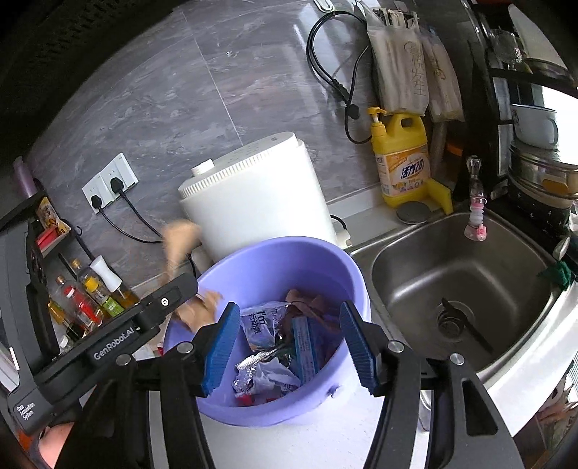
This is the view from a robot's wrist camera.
What's the distance from my viewpoint to the point at [374, 260]? Roughly is fine. Reply in plain English.
It's roughly 403 mm from the lens.
Distance from camera to the point at [177, 282]: does it exceed 300 mm?
no
For this image, is the camera closer to the point at [242, 294] or not, when compared with the point at [119, 130]?
yes
How far back from the lens is the point at [301, 204]? Roughly is fine. Reply in plain English.
About 282 mm from the camera.
At what distance from the camera does the point at [457, 116] appear? Roughly is fine. Reply in plain English.
344 mm, roughly.
